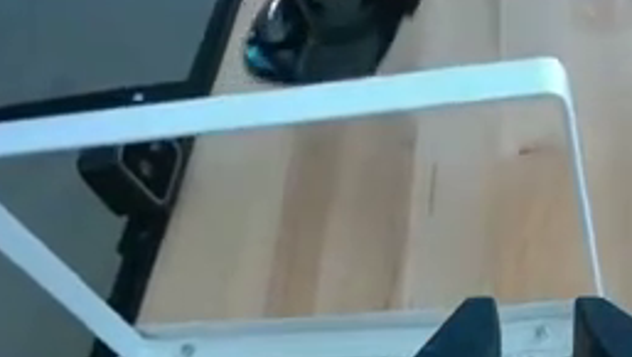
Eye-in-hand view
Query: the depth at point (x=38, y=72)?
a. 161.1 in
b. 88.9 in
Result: b
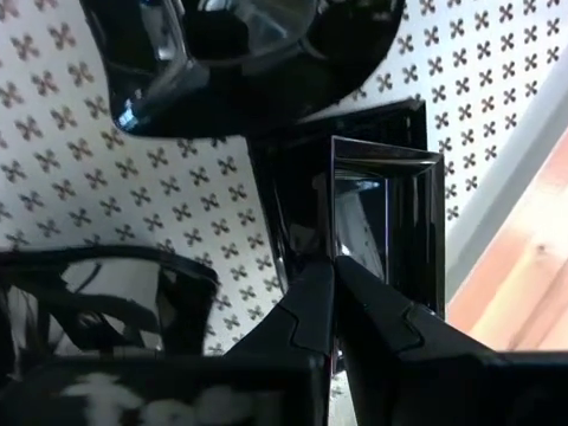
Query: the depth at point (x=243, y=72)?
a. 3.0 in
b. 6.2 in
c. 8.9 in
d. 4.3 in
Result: d
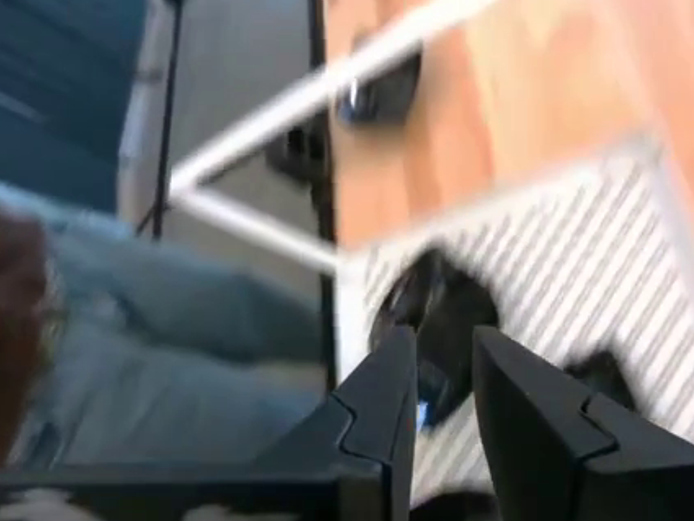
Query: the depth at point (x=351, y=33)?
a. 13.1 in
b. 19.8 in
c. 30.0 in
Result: b
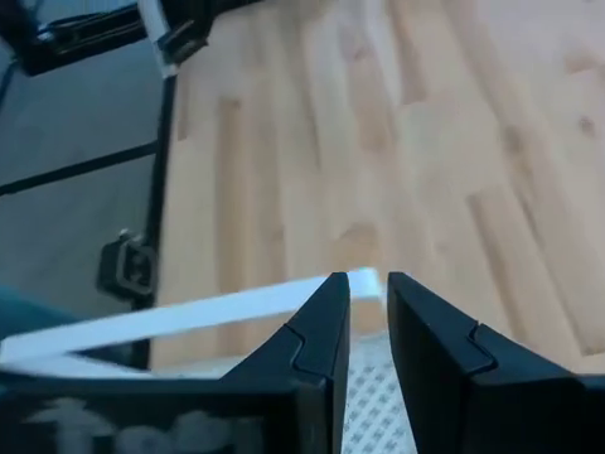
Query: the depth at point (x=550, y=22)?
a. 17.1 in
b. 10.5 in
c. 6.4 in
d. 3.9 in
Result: a
